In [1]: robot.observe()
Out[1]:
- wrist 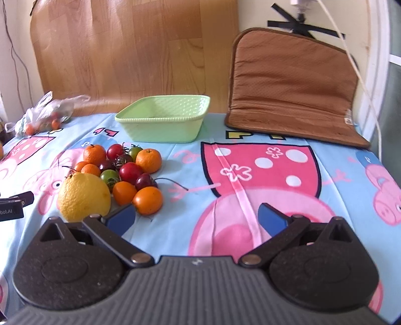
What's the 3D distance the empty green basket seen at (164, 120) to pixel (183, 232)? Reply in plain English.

Straight-line distance, the empty green basket seen at (164, 120) to pixel (183, 232): 18.0 cm.

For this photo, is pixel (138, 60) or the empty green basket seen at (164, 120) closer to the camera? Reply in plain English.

The nearer to the camera, of pixel (138, 60) and the empty green basket seen at (164, 120), is the empty green basket seen at (164, 120).

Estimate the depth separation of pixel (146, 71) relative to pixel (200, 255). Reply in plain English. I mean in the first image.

Pixel (146, 71) sits deeper in the scene than pixel (200, 255), by 31.5 cm.

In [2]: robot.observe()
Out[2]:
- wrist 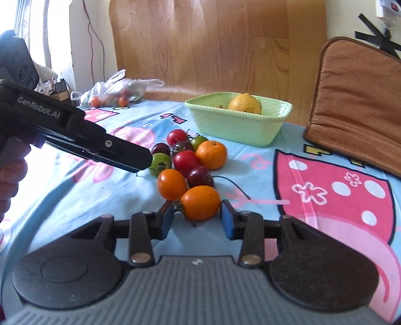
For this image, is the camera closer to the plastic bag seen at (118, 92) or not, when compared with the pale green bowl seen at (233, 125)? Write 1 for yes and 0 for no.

0

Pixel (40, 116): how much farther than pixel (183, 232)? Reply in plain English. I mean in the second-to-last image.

The additional distance from the camera to pixel (40, 116), beyond pixel (183, 232), is 24.2 cm.

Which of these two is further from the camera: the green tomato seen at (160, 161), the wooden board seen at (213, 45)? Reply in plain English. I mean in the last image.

Measured from the camera, the farther of the green tomato seen at (160, 161) and the wooden board seen at (213, 45) is the wooden board.

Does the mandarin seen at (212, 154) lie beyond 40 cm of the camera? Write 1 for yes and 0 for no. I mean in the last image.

0

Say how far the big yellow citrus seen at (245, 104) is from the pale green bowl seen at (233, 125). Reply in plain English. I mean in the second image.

Taking depth into account, the big yellow citrus seen at (245, 104) and the pale green bowl seen at (233, 125) are 7.9 cm apart.

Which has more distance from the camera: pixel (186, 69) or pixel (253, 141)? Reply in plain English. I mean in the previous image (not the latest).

For pixel (253, 141) versus pixel (186, 69), the deeper object is pixel (186, 69).

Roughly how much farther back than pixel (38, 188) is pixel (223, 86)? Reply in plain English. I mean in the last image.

Seen from the camera, pixel (223, 86) lies further off than pixel (38, 188) by about 28.5 cm.

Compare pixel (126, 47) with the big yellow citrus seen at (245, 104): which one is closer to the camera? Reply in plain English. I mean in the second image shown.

Measured from the camera, the closer of pixel (126, 47) and the big yellow citrus seen at (245, 104) is the big yellow citrus seen at (245, 104).

